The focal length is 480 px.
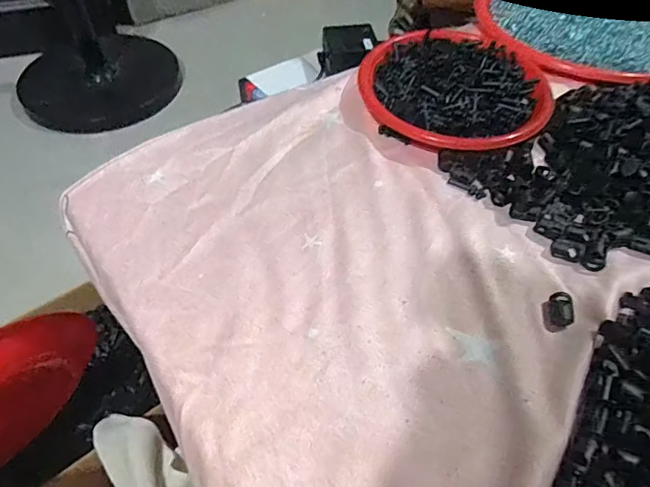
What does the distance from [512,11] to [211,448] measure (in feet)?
1.64

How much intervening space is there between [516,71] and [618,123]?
98 millimetres

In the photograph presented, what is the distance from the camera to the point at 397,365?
280 mm

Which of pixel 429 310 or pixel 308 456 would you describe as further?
pixel 429 310

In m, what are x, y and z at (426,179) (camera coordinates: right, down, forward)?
(0.079, -0.050, 0.372)

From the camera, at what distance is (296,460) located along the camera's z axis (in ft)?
0.81

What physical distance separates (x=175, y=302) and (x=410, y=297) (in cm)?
15.0

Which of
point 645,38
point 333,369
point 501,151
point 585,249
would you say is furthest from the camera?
point 645,38

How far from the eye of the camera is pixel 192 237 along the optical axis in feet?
1.09

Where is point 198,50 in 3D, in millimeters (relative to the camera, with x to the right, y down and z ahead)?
(-398, -605, 1495)

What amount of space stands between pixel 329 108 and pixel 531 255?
0.21m

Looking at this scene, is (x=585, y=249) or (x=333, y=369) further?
(x=585, y=249)

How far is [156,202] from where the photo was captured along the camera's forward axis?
35.0 cm

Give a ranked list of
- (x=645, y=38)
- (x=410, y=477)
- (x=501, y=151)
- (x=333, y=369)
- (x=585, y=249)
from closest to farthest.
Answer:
(x=410, y=477), (x=333, y=369), (x=585, y=249), (x=501, y=151), (x=645, y=38)

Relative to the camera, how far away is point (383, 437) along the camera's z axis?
25.4 cm

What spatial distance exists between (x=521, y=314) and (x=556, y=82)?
0.789 feet

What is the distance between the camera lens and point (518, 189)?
0.36 m

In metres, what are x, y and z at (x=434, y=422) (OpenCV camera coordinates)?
(0.059, 0.097, 0.259)

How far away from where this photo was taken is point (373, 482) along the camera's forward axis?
0.24 m

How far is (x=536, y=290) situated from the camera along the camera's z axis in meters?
0.31

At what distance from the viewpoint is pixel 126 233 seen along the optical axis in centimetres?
33.2

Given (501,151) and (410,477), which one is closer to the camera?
(410,477)

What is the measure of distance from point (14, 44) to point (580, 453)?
1548 millimetres
